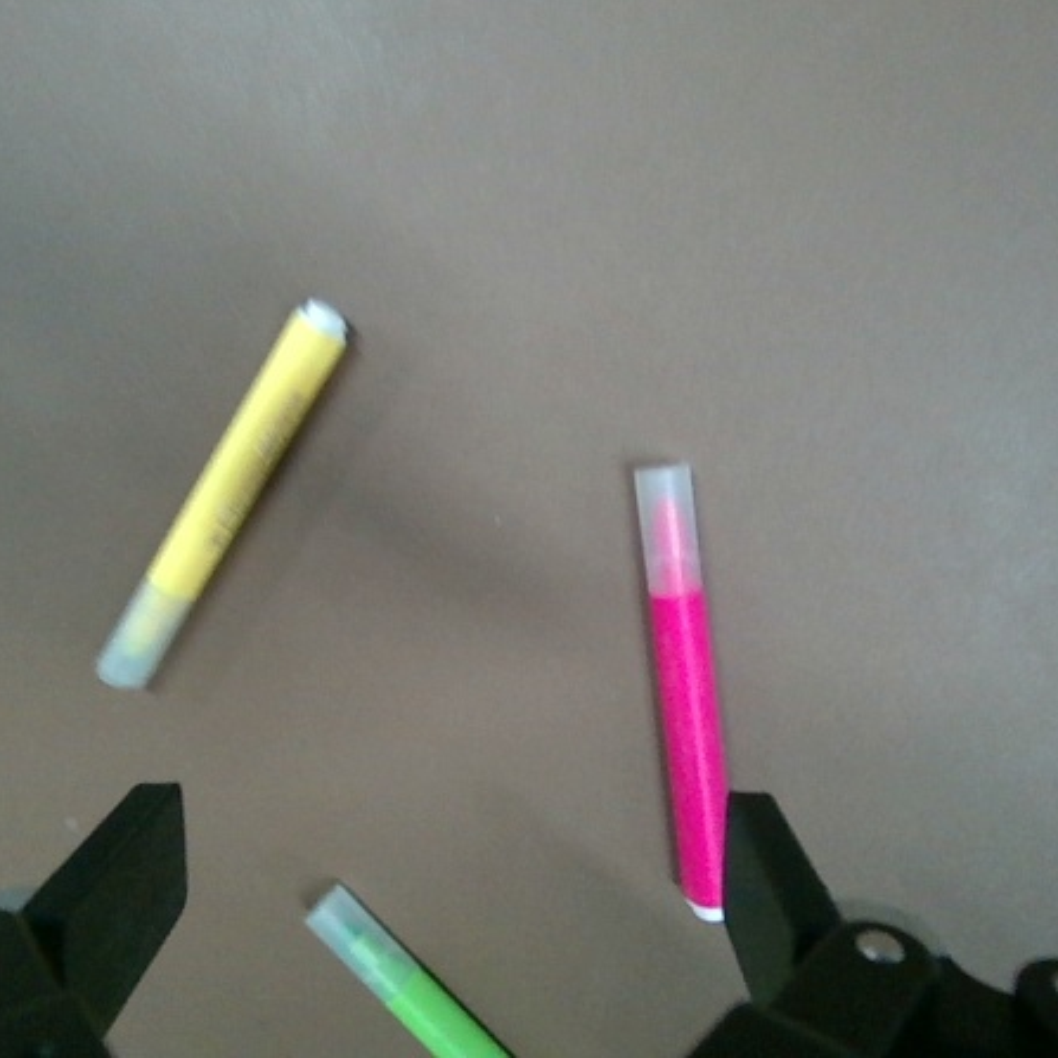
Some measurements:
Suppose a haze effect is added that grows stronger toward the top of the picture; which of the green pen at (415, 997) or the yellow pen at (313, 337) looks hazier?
the yellow pen

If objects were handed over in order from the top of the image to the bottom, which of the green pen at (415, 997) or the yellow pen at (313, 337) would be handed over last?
the green pen

